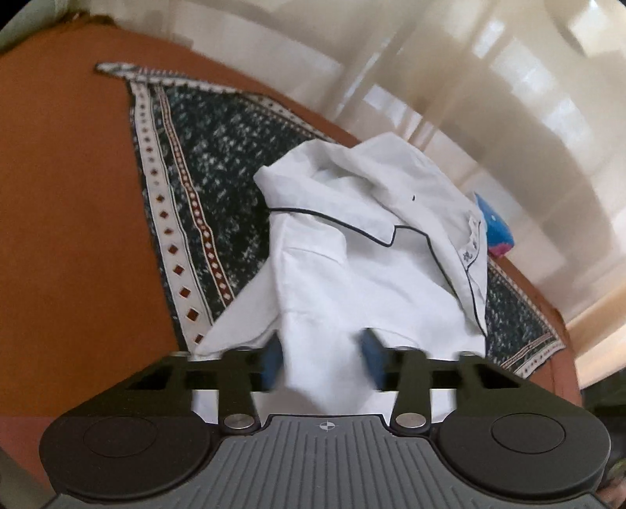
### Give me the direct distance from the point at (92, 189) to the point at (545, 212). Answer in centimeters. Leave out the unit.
84.3

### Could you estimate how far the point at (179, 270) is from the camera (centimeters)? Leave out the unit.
21.2

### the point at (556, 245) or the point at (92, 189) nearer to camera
point at (92, 189)

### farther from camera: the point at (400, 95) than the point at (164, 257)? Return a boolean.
True

